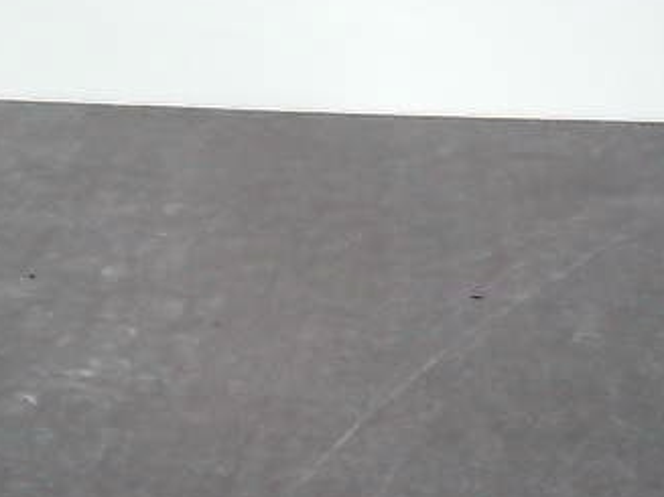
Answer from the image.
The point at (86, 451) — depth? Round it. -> 0.34 m
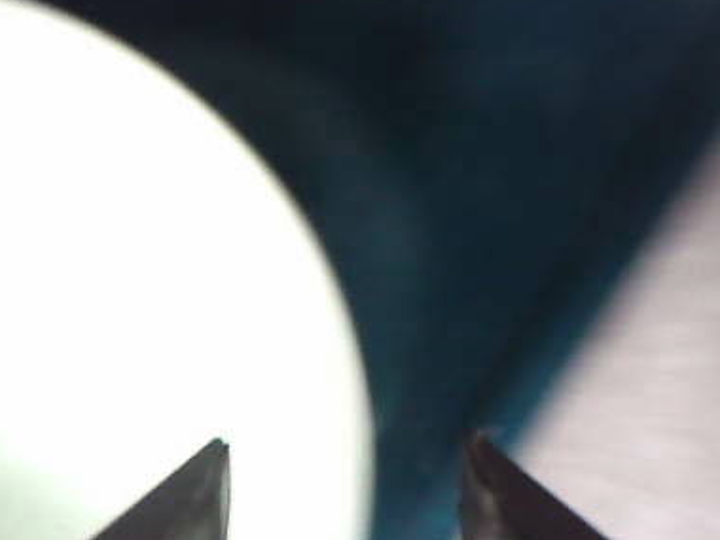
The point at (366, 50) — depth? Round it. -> 0.17 m
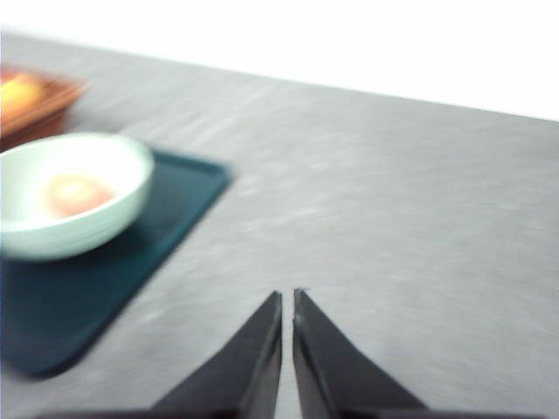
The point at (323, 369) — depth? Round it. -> 0.08 m
